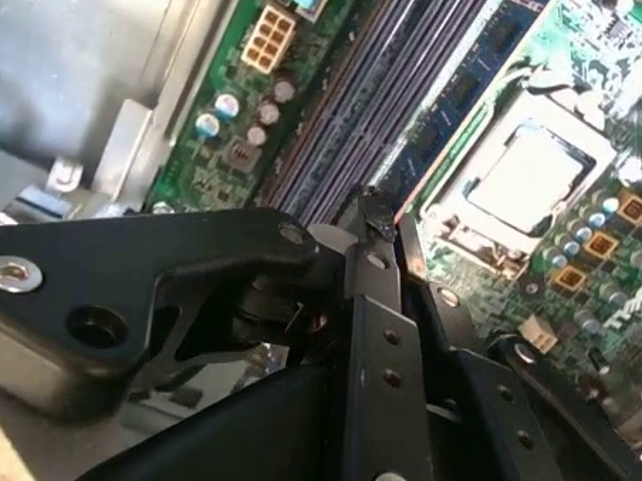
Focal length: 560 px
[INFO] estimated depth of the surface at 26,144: 8.9 in
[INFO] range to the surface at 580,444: 3.7 in
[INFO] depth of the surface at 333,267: 4.8 in
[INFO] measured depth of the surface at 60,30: 8.1 in
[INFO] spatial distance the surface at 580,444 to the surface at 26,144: 8.6 in
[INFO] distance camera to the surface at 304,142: 7.6 in
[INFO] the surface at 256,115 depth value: 7.6 in
